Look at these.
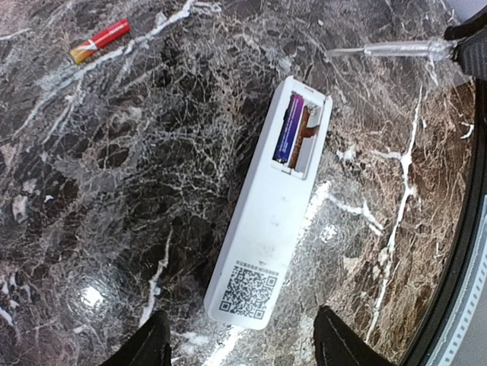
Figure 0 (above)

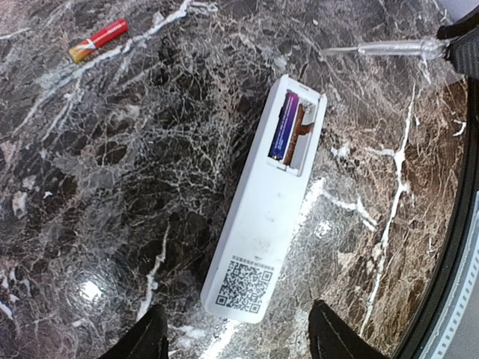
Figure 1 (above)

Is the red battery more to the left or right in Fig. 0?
left
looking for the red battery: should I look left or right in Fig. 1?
left
